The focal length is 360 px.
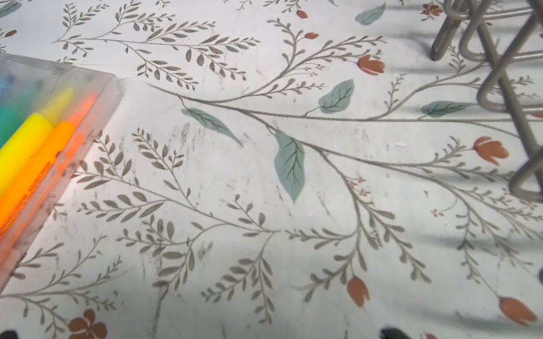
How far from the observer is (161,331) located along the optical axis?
0.446ft

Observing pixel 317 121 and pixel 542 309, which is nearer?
pixel 542 309

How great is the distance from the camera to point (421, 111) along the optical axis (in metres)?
0.213

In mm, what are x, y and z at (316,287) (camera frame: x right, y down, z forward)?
(16, 44, 154)

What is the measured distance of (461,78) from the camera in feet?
0.753

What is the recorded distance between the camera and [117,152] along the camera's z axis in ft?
0.583

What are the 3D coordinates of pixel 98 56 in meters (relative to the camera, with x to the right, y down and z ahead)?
(-0.115, -0.071, 0.217)

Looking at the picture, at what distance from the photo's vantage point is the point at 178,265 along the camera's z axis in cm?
15.0

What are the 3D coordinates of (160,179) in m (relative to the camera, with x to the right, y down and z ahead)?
(-0.056, 0.004, 0.172)

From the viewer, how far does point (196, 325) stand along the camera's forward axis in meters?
0.139

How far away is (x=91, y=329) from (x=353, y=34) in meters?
0.219

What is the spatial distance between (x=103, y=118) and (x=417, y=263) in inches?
6.38

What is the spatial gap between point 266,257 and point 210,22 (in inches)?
6.46

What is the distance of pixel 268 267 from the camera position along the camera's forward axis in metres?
0.156

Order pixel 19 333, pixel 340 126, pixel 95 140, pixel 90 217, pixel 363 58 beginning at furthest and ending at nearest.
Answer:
1. pixel 363 58
2. pixel 340 126
3. pixel 95 140
4. pixel 90 217
5. pixel 19 333

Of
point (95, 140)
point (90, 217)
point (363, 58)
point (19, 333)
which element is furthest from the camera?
point (363, 58)

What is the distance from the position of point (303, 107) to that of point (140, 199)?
0.102 m

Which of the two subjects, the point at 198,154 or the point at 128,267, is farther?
the point at 198,154

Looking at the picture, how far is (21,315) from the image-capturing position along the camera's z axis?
5.15 inches

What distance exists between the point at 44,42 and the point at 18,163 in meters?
0.114

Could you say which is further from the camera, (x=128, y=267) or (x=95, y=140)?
(x=95, y=140)

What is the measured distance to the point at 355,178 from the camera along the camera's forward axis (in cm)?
18.4

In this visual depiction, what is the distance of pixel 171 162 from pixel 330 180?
0.079m
